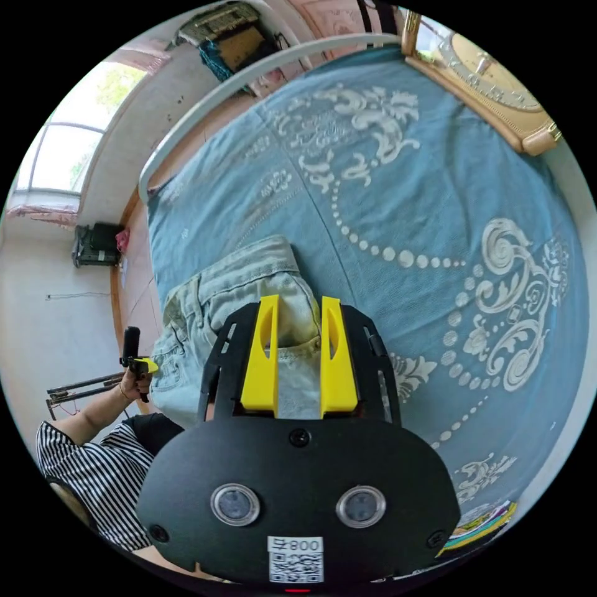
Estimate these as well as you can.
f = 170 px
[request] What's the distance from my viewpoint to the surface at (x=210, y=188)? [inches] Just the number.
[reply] 12.1
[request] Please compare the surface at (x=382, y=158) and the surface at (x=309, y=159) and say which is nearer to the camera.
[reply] surface at (x=382, y=158)
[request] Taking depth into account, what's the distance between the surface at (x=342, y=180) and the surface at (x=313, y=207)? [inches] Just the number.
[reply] 2.4
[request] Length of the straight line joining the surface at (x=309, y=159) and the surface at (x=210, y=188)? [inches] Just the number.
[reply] 9.1
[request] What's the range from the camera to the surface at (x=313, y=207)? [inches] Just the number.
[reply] 9.0
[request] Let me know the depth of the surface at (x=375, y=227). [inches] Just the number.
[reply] 7.9
